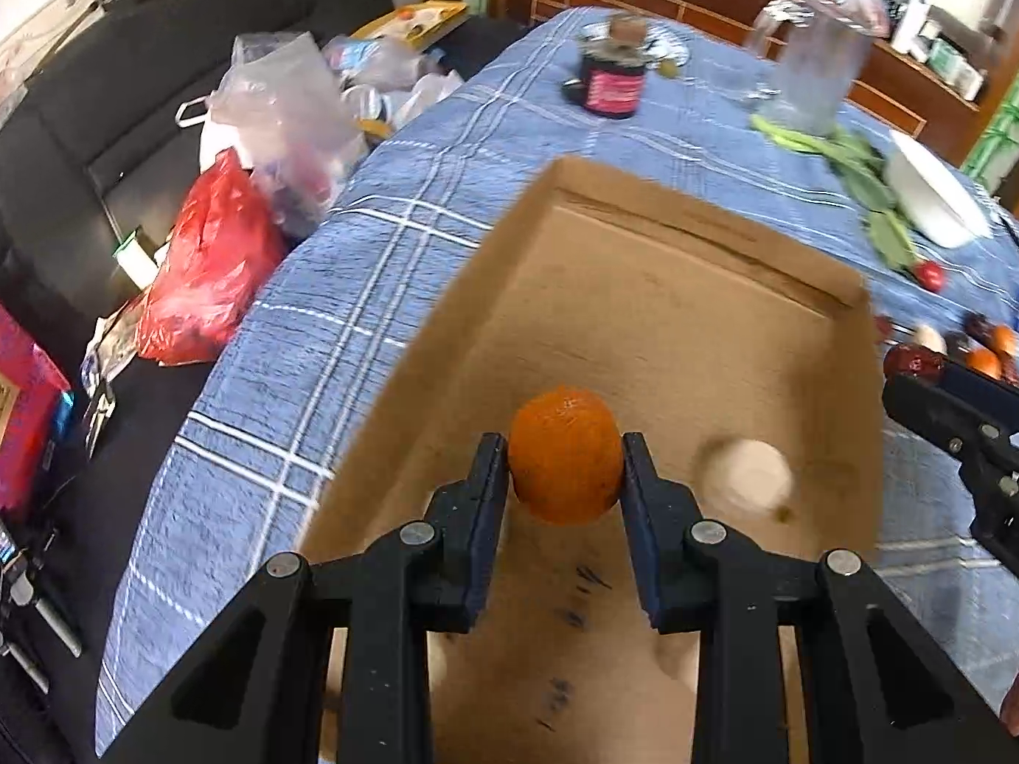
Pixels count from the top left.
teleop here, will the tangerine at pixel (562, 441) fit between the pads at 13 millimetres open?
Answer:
No.
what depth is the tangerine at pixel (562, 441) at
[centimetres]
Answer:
Close to 10.0 centimetres.
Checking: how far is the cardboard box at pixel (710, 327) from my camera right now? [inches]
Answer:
Depth: 9.3 inches.
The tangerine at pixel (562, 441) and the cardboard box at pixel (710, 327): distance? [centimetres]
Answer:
Roughly 16.0 centimetres.
